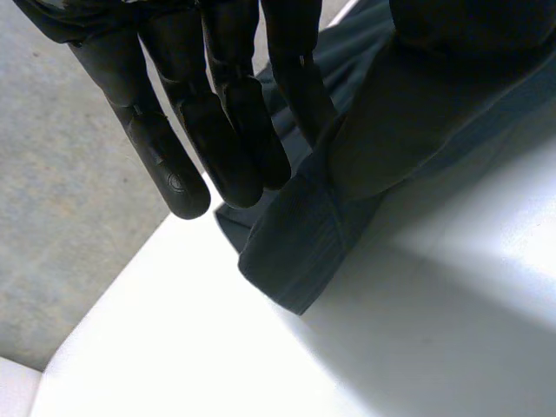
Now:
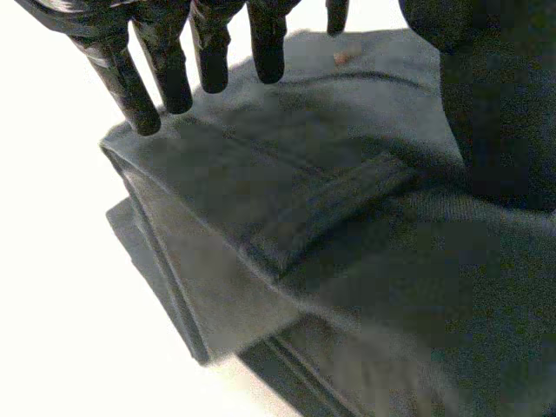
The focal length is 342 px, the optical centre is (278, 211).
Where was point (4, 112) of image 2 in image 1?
[171, 116]
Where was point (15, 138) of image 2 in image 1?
[180, 133]
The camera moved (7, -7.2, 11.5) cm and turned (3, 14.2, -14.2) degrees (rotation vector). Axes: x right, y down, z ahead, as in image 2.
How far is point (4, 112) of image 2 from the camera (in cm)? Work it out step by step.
In image 1: (171, 116)
Lens distortion: small
Corrected for the turn = (171, 116) rotated by (-3, -14.2, 14.2) degrees = (100, 89)
Parallax in x = 100 - 4 = 96 px
Pixels from centre = 100 - 278 = -178 px
Depth = (focal length * move right - pixels from centre * move ahead) / parallax = (342 * 7 - (-178) * 11.5) / 96 = (2394 - (-2047)) / 96 = 4441 / 96 = 46.3 cm
